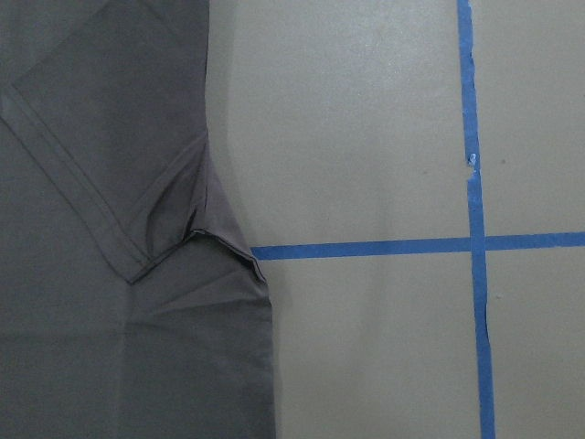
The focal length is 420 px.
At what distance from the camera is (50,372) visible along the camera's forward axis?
0.303 metres

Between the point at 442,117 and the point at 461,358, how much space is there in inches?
6.69

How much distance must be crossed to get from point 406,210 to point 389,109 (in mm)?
74

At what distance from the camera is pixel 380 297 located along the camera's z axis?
0.299 meters

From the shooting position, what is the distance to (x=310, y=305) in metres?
0.302

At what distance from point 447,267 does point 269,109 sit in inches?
6.72

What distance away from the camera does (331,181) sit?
0.305 m

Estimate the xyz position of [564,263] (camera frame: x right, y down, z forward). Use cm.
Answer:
(18.9, 3.2, 29.4)

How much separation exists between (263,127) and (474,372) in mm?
228

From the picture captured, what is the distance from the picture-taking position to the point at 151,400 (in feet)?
0.980

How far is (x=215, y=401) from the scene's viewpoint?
29.8cm

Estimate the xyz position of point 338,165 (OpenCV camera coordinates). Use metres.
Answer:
(0.032, -0.038, 0.305)

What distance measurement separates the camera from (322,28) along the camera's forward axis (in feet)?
1.017

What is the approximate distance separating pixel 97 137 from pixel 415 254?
0.246 meters

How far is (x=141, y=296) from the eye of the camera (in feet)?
0.996

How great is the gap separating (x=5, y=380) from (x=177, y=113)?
9.09 inches

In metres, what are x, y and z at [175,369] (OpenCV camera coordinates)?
(-0.084, 0.107, 0.300)

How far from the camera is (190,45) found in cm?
31.2
